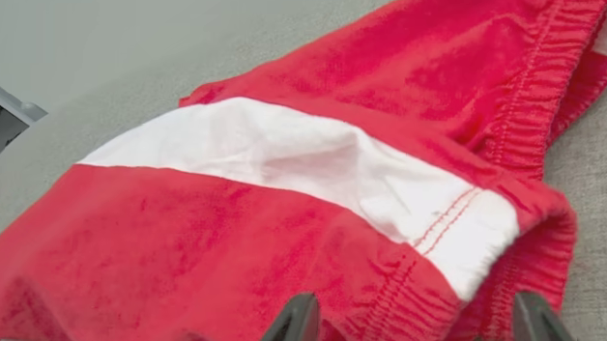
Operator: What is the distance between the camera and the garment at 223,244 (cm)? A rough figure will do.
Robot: Around 18 centimeters
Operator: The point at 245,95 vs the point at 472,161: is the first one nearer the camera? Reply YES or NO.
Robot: NO
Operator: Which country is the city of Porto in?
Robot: Portugal
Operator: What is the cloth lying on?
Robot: The cloth is lying on a grey surface.
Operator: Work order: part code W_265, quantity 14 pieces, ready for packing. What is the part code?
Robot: The part code is W_265.
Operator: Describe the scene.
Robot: A red piece of fabric with a wide white stripe and stitched edges lies loosely folded on a grey surface. Two dark gripper tips show at the bottom edge of the photo. A small metallic and dark object is partly visible at the left edge.
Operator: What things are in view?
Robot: Red and white cloth, grey surface, gripper tips, dark object with metallic edge
